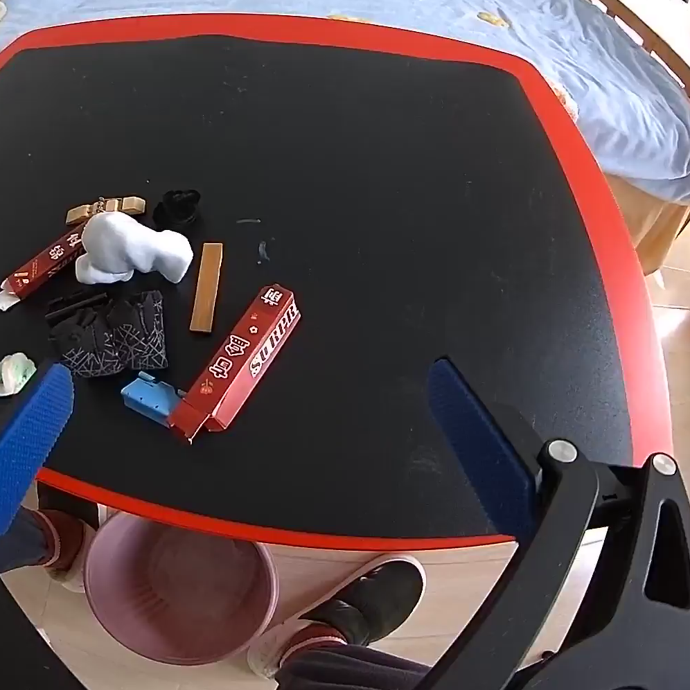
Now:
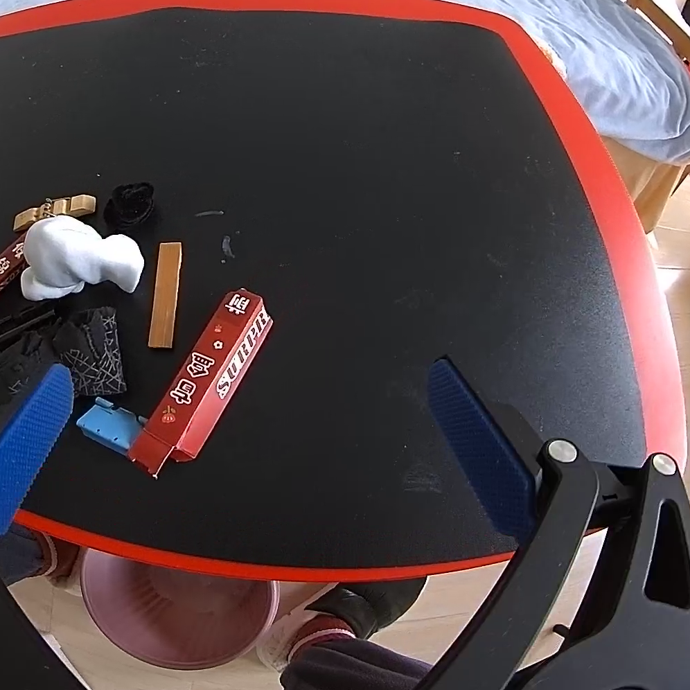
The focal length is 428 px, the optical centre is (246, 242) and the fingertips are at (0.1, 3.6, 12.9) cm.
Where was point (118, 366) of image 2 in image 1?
[163, 344]
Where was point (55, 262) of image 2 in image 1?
[115, 250]
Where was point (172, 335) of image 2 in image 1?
[211, 321]
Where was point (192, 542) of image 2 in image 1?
[217, 505]
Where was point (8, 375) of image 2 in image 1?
[63, 344]
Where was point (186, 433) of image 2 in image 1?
[220, 405]
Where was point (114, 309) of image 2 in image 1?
[162, 295]
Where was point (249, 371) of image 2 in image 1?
[279, 355]
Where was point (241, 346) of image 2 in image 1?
[273, 333]
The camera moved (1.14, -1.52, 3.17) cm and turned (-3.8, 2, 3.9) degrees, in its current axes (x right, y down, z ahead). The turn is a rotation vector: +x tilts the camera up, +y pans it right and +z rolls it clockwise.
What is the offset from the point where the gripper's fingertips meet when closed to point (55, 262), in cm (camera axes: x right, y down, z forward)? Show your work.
Same point in image 1: (115, 250)
Lens distortion: too large to triangulate
Estimated depth ≈ 18.9 cm
Right of the camera ≈ -9.1 cm
Down from the camera ≈ 1.0 cm
From the fingertips = (right, down, depth) - fingertips = (-9.1, 1.0, 18.9) - (0.1, 3.6, 12.9) = (-9.2, -2.6, 6.0) cm
Between the fingers? no
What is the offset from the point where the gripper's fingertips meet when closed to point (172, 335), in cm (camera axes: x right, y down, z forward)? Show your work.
Same point in image 1: (211, 321)
Lens distortion: small
With the camera's turn undone = (211, 321) rotated by (3.8, -2, -3.9) degrees = (201, 295)
Shift in y = 295 - 335 = -40 px
Pixels from centre = 295 - 242 = 53 px
Depth = (focal length * move down - pixels from centre * move ahead) / shift = (428 * (-1.52) - 53 * 3.17) / (-40) = (-650.56 - 168.01) / (-40) = -818.57 / (-40) = 20.5 cm
Right of the camera ≈ -3.6 cm
Down from the camera ≈ 4.6 cm
From the fingertips = (right, down, depth) - fingertips = (-3.6, 4.6, 20.5) - (0.1, 3.6, 12.9) = (-3.7, 1.0, 7.6) cm
Between the fingers? no
